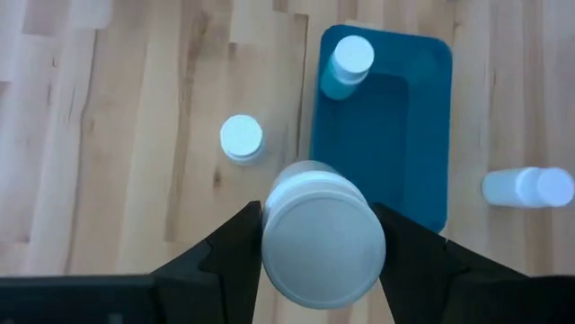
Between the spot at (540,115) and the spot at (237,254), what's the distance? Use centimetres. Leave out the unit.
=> 41.8
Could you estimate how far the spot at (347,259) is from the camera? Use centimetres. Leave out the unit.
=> 8.7
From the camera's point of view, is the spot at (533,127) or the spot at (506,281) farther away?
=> spot at (533,127)
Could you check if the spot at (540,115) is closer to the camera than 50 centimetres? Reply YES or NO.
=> YES.
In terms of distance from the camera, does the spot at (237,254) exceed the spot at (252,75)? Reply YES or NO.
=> NO.
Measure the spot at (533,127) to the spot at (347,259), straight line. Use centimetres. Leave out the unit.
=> 37.4
